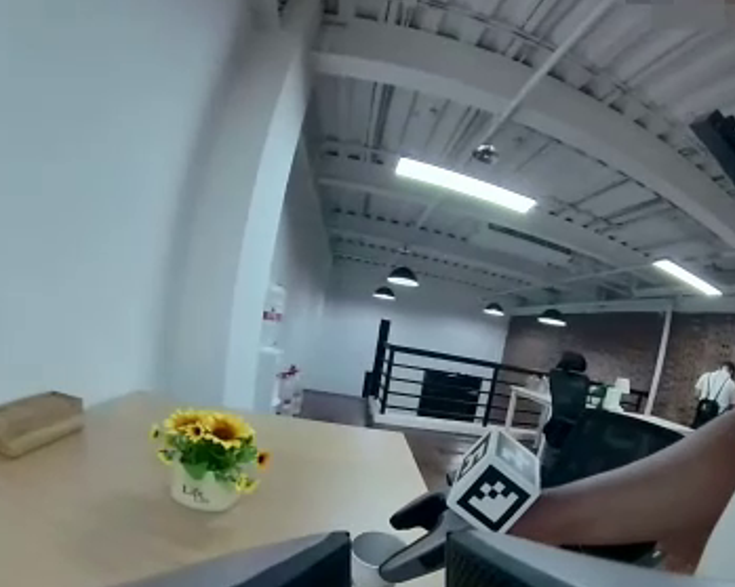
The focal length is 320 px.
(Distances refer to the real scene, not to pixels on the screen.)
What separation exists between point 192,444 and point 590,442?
1.20 metres

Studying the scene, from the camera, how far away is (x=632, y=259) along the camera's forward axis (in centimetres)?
359.2

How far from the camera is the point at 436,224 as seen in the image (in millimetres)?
4555

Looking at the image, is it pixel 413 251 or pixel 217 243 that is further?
pixel 413 251

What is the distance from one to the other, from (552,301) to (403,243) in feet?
8.61

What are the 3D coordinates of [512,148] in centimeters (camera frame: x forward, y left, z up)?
(269.9, -126.8, 135.4)

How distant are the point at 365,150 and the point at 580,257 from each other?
329.8 centimetres

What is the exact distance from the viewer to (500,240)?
4.27 meters

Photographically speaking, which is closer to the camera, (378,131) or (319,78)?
(319,78)

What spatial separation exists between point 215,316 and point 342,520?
1140 mm

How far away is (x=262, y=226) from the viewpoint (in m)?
1.62

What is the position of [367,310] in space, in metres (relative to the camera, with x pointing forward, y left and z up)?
(4.803, 0.001, -0.248)

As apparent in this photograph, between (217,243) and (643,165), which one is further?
(643,165)

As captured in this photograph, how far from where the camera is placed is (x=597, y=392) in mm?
2829

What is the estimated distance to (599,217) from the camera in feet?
10.71

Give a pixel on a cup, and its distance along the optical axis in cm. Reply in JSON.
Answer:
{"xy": [373, 569], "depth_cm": 26.7}

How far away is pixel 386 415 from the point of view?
364.9cm

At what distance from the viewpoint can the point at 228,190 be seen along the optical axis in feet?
4.63
